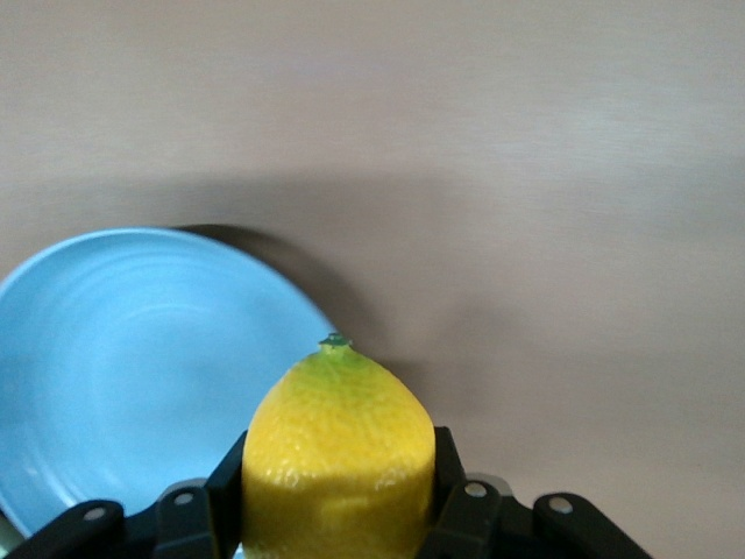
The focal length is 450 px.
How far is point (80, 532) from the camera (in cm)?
9.8
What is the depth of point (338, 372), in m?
0.13
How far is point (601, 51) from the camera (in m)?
0.18
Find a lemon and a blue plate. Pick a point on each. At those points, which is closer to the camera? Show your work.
Lemon: at (340, 447), depth ≈ 11.2 cm
Blue plate: at (148, 338), depth ≈ 22.0 cm
Depths: 11.2 < 22.0
Closer to the camera: lemon
